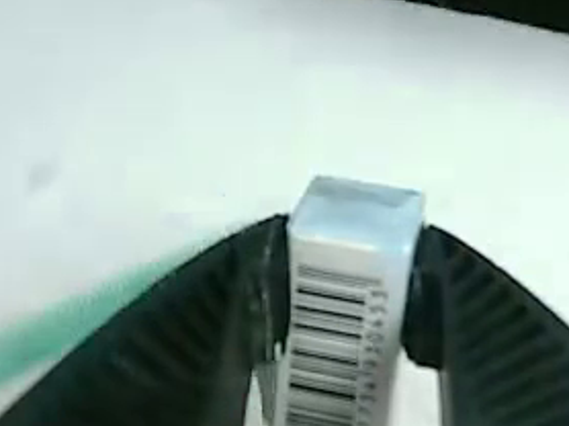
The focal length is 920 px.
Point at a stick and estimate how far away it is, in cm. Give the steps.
Pixel: (332, 388)
Endpoints: (277, 380), (392, 397)
Apparent size = sqrt((392 - 277)^2 + (397 - 380)^2) = 116 px
Real size ≈ 1.7 cm
Distance from the camera = focal length * real size / apparent size = 920 * 1.7 / 116 = 13.5 cm
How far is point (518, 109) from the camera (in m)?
0.554
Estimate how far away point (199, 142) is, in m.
0.554
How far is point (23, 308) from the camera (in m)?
0.480
